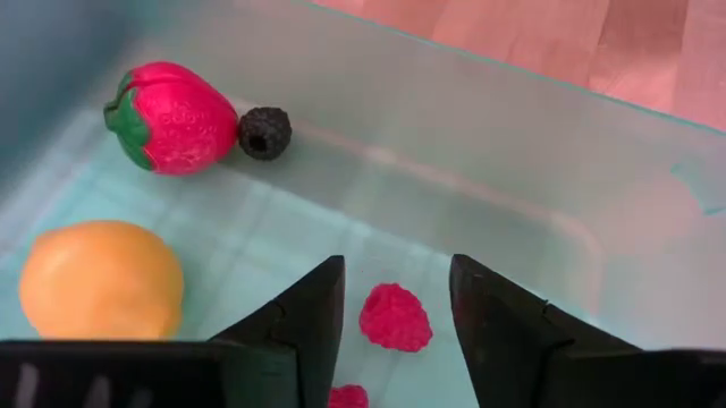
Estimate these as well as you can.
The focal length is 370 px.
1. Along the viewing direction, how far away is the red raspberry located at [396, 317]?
131 millimetres.
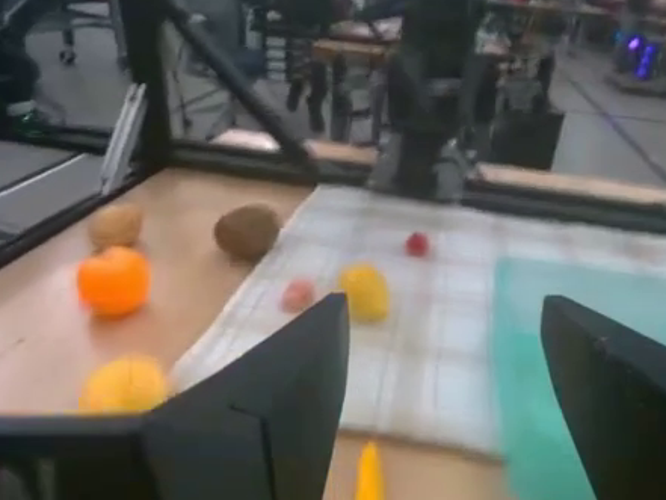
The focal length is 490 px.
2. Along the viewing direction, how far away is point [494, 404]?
337 millimetres.
